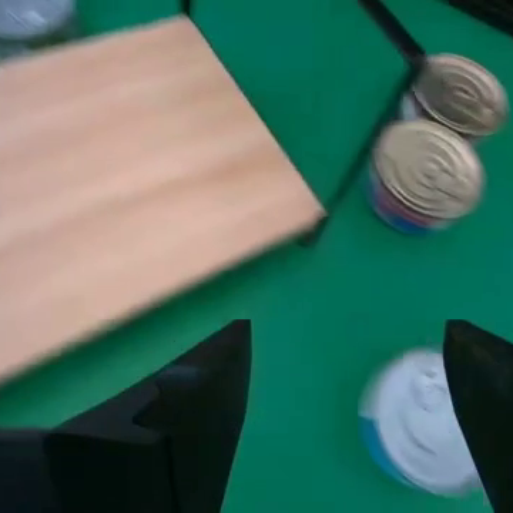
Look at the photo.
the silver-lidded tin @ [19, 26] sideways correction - Left: 8.4 in
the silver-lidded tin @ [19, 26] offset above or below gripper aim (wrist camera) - Up: 4.0 in
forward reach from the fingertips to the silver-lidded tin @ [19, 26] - 10.9 in
